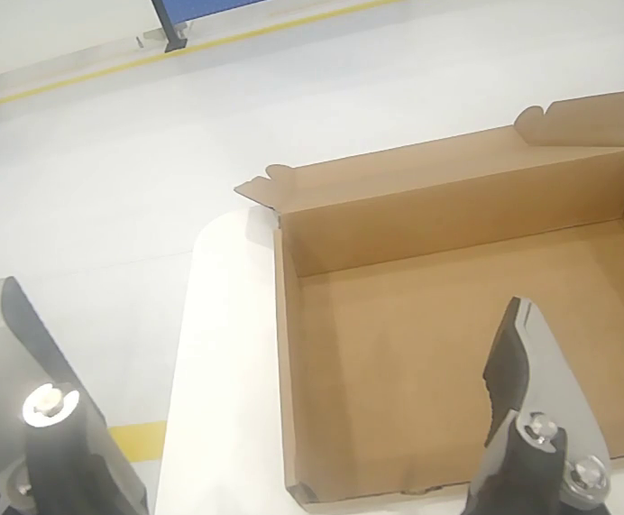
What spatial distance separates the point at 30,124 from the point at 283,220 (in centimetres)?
295.6

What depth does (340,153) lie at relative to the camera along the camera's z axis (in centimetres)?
181.1

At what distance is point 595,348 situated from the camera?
12.65 inches

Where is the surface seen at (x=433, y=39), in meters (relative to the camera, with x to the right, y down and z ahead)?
(0.643, -1.157, 2.352)

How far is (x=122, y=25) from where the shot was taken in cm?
296.0

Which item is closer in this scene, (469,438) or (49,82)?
(469,438)

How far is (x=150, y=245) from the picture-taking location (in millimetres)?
1667

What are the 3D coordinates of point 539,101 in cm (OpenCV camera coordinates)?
(93.0, -63.6, 180.1)

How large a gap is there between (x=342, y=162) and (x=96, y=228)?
154.0 centimetres

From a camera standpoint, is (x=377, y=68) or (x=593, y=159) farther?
(x=377, y=68)

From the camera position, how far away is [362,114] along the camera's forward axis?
6.506 ft

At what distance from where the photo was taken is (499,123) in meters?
1.750

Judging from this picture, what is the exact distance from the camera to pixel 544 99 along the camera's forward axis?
1.805 meters

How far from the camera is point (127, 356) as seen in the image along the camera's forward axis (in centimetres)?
133.0

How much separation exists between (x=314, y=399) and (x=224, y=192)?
1566 mm

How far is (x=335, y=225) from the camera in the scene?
1.282ft

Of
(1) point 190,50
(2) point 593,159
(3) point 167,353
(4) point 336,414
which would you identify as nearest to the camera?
(4) point 336,414

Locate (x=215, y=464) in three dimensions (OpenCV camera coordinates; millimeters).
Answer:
(-72, 156, 312)

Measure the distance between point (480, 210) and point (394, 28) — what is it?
251.2cm

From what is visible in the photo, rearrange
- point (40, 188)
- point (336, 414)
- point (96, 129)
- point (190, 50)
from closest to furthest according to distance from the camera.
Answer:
point (336, 414)
point (40, 188)
point (96, 129)
point (190, 50)

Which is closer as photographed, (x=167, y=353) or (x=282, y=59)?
(x=167, y=353)

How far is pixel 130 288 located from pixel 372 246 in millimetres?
1340

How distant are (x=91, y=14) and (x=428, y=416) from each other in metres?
3.482
